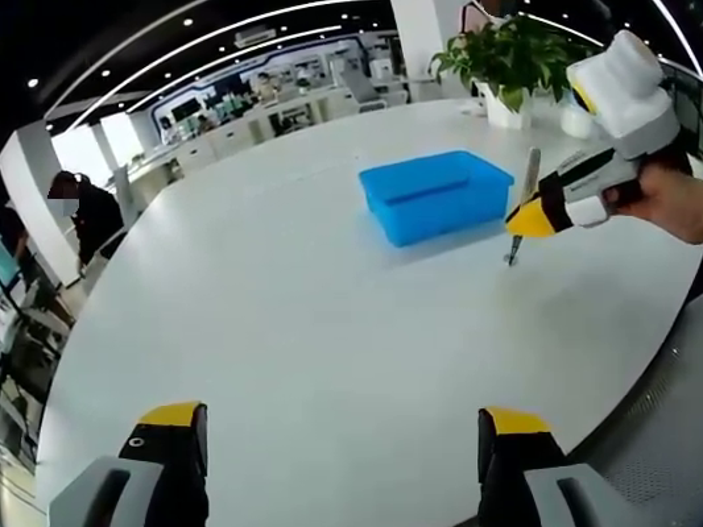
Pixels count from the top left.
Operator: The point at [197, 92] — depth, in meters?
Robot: 4.208 meters
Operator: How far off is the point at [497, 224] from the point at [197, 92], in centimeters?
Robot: 613.5 centimeters
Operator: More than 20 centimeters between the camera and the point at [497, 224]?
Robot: Yep
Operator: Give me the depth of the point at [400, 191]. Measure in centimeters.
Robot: 38.2 centimeters
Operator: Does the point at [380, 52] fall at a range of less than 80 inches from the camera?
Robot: Nope
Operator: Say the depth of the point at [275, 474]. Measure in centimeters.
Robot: 14.9 centimeters
